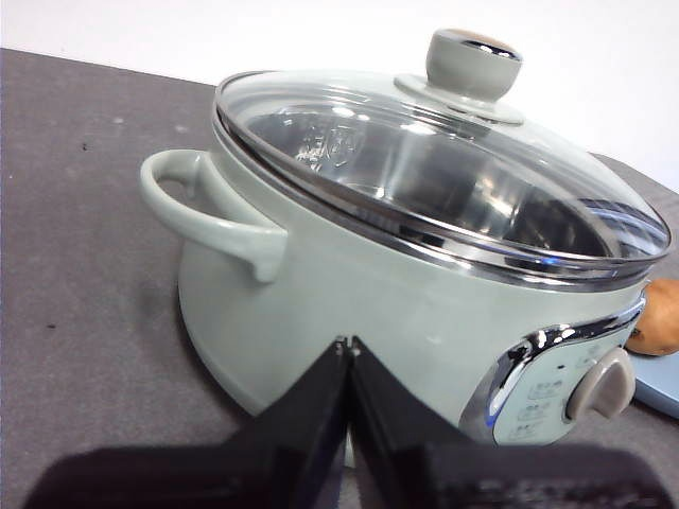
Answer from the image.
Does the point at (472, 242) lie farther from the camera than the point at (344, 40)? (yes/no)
No.
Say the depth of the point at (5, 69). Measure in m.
Approximately 0.55 m.
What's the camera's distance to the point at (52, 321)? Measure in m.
Approximately 0.27 m.
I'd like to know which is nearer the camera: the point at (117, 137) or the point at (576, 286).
The point at (576, 286).
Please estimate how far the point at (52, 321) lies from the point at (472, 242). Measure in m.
Approximately 0.24 m.
